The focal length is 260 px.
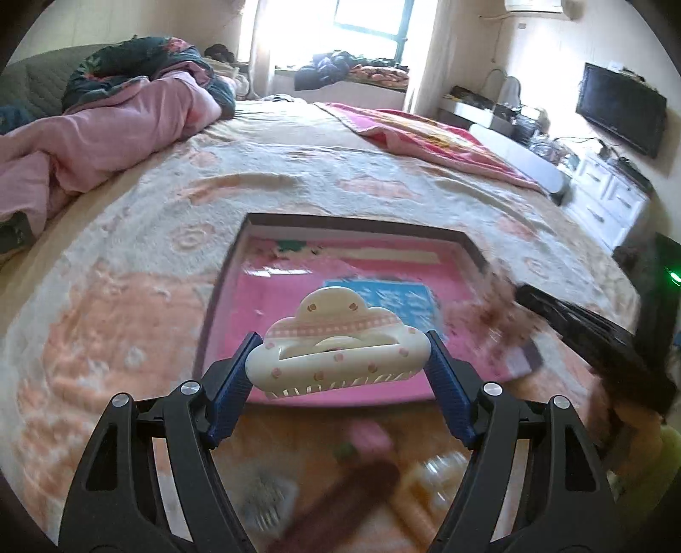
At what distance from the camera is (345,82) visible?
2140 millimetres

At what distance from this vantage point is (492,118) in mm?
1689

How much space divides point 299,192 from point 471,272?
0.304m

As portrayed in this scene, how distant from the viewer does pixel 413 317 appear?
0.854 feet

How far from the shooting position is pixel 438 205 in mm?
493

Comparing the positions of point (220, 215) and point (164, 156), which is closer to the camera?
point (220, 215)

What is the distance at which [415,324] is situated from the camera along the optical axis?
0.835ft

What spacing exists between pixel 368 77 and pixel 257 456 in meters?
2.930

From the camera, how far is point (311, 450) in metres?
0.154

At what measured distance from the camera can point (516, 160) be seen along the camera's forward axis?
1.535m

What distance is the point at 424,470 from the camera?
0.127 metres

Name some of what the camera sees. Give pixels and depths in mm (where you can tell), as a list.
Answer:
- TV (616, 111)
- pink floor (248, 305): 244 mm
- dark red hair clip (349, 498)
- pink quilt (98, 127)

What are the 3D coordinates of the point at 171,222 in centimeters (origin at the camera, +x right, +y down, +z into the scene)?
(-25.1, -7.3, 33.1)

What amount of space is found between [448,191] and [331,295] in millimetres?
546

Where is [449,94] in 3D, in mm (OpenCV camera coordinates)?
(1233, -1990, 2268)

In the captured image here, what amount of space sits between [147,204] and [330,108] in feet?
3.874

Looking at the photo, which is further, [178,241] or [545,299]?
[178,241]

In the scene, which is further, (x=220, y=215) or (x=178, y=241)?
(x=220, y=215)
